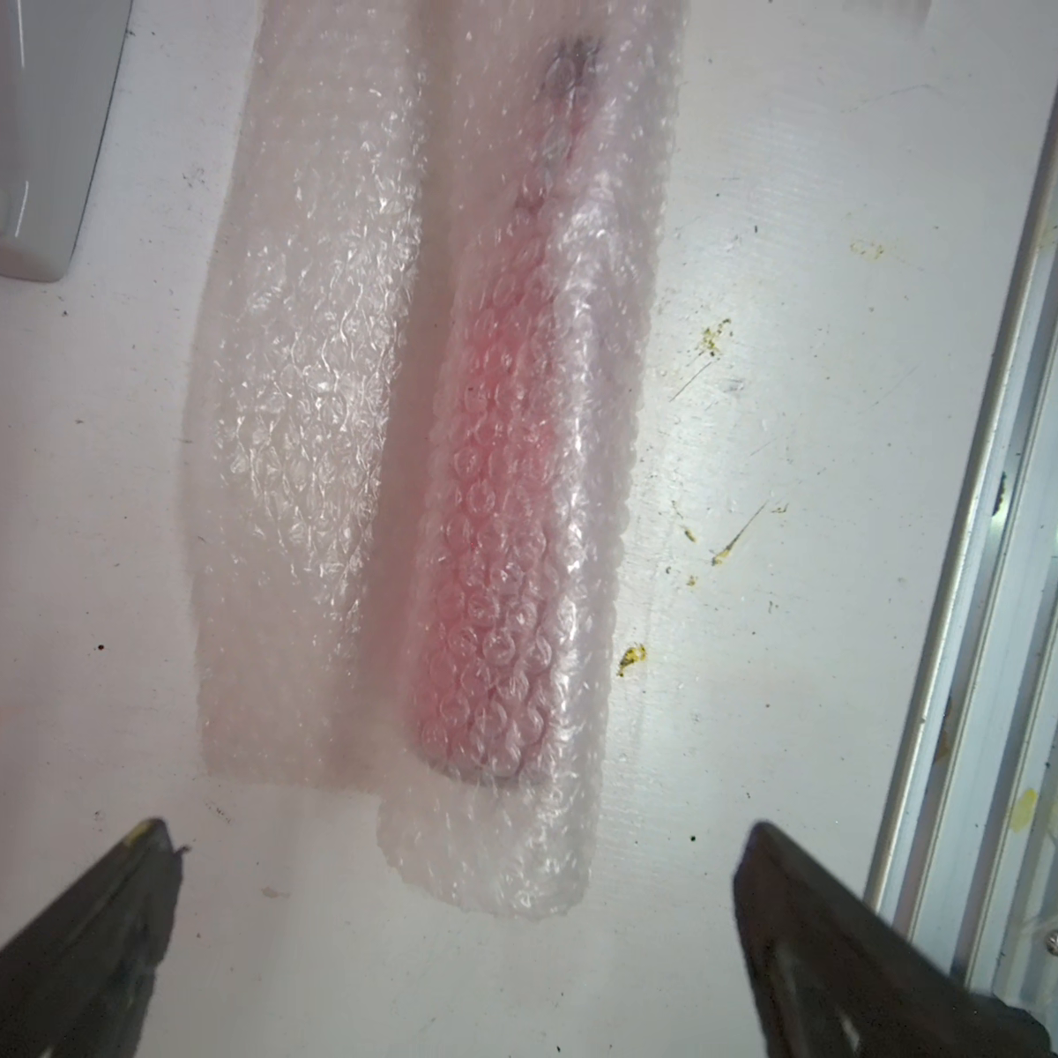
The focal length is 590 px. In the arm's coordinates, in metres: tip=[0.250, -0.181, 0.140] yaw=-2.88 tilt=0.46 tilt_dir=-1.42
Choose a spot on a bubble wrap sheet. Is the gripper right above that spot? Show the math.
Bubble wrap sheet: at (501, 655)
Going straight down, the gripper lands at: (433, 702)
Offset right in the picture: about 0.018 m
Offset up in the picture: about 0.014 m
Picture right, in the arm's axes = (cos(yaw), sin(yaw)) = (cos(-2.88), sin(-2.88)) = (-0.966, -0.259)
Picture up, in the arm's axes = (-sin(yaw), cos(yaw)) = (0.259, -0.966)
Move = offset right * picture right + offset up * picture up = 0.018 * (-0.966, -0.259) + 0.014 * (0.259, -0.966) = (-0.014, -0.018) m
New position = tip + move = (0.250, -0.181) + (-0.014, -0.018) = (0.236, -0.199) m
Length of the move = sqrt((-0.014)^2 + (-0.018)^2) = 0.023 m
Lined up (within 0.02 m)? 0.023 >= 0.02, so no
